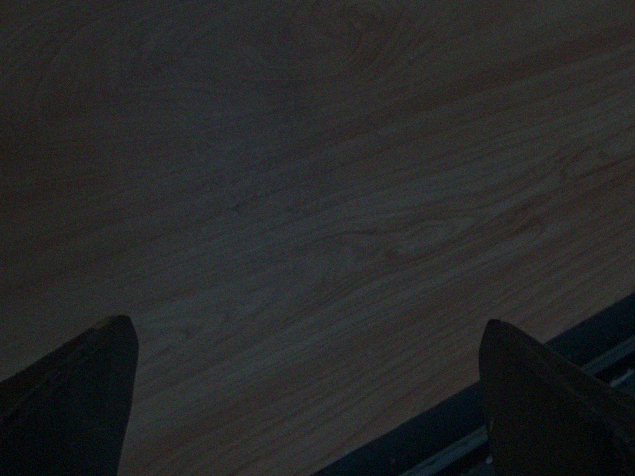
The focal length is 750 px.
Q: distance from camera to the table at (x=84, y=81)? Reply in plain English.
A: I'd say 9.3 inches.
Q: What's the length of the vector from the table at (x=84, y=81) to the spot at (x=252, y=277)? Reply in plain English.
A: That's roughly 3.5 inches.
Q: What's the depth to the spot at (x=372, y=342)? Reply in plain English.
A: Roughly 12.0 inches.
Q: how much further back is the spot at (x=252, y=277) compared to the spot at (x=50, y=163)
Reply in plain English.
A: 1.5 inches, approximately.
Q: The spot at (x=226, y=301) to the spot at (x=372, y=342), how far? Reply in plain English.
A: Approximately 2.6 inches.
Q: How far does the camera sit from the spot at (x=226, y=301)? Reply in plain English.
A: The spot at (x=226, y=301) sits about 10.8 inches away.
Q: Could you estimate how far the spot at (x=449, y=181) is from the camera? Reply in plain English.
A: I'd estimate 12.1 inches.
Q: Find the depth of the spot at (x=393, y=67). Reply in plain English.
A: The depth is 11.2 inches.
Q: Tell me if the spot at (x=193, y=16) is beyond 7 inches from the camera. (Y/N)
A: Y
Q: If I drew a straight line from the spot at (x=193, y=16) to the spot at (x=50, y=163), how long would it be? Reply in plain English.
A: It's about 2.7 inches.
